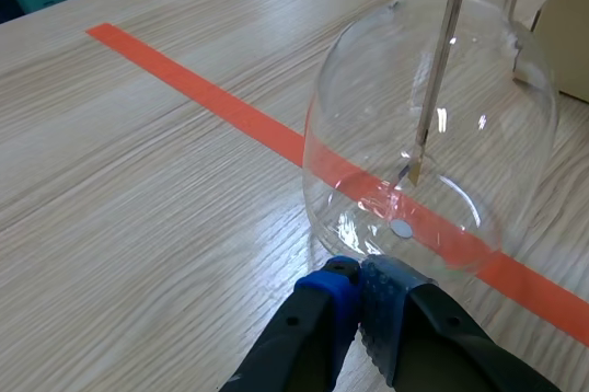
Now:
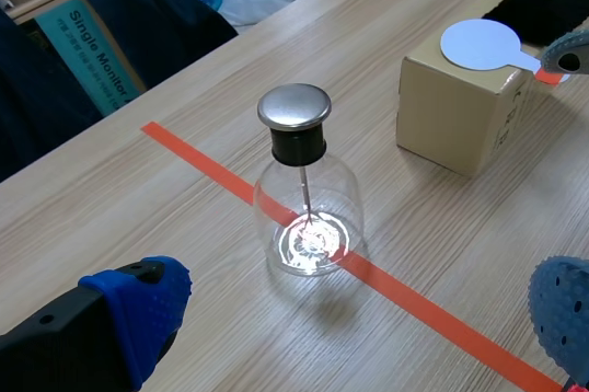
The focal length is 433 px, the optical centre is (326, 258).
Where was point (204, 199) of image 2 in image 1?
[186, 137]
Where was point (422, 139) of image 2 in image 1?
[578, 60]
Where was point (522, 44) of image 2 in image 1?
out of view
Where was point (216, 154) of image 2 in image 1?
[211, 72]
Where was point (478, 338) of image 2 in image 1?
out of view
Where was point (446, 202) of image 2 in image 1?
out of view
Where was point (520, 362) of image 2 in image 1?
out of view
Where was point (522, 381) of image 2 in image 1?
out of view
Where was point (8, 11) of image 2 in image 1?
out of view
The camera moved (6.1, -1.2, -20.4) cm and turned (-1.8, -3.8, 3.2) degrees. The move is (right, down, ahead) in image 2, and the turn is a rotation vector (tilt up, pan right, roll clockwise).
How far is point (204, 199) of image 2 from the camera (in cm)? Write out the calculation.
In image 1: (186, 137)
Lens distortion: small
Without the rotation = (186, 137) rotated by (1.8, 3.8, -3.2) degrees = (209, 132)
Disparity in y = 132 - 199 = -67 px
Pixels from centre = 132 - 258 = -126 px
Depth = (focal length * move down - pixels from centre * move ahead) / disparity = (433 * (-1.2) - (-126) * (-20.4)) / (-67) = (-519.6 - 2570.4) / (-67) = -3090 / (-67) = 46.1 cm
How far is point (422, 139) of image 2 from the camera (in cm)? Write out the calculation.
In image 1: (578, 60)
Lens distortion: small
Without the rotation = (578, 60) rotated by (1.8, 3.8, -3.2) degrees = (610, 19)
Disparity in x = 610 - 422 = 188 px
Pixels from centre = 610 - 326 = 284 px
Depth = (focal length * move right - pixels from centre * move ahead) / disparity = (433 * 6.1 - 284 * (-20.4)) / 188 = (2641.3 - (-5793.6)) / 188 = 8434.9 / 188 = 44.9 cm
